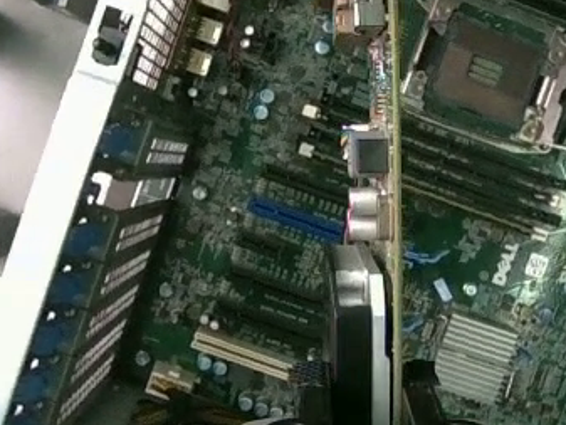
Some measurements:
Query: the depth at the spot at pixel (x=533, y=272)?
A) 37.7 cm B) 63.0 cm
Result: A
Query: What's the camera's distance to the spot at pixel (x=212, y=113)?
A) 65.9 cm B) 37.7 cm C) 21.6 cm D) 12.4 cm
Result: B
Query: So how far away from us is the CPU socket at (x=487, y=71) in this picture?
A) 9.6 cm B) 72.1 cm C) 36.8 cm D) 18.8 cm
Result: C
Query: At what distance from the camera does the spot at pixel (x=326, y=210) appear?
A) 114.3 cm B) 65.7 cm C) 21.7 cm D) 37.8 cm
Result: D
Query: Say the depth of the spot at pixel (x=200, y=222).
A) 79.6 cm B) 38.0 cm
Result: B
